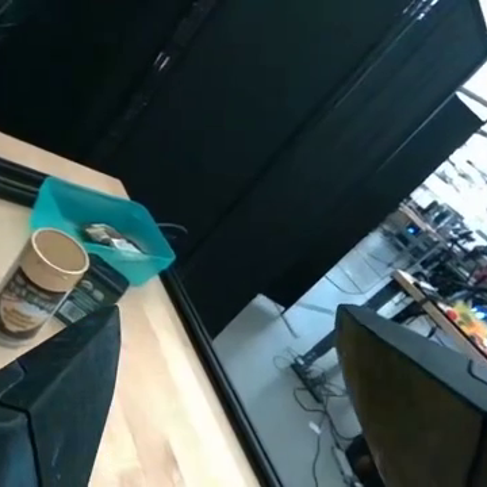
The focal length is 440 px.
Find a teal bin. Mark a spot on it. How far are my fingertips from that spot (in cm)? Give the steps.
Where the fingertips would meet: pixel (226, 320), depth: about 10.9 cm
Teal bin: pixel (73, 207), depth: about 63.3 cm
Ahead = object depth - fingertip depth = 63.3 - 10.9 = 52.4 cm
Right of the fingertips: about -17.0 cm
Down from the fingertips: about -7.4 cm
Straight-line distance = sqrt(ahead^2 + right^2 + down^2) = sqrt(52.4^2 + (-17.0)^2 + (-7.4)^2) = 55.6 cm
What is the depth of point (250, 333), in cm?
265.0
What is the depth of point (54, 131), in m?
1.33
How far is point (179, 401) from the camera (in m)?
0.52
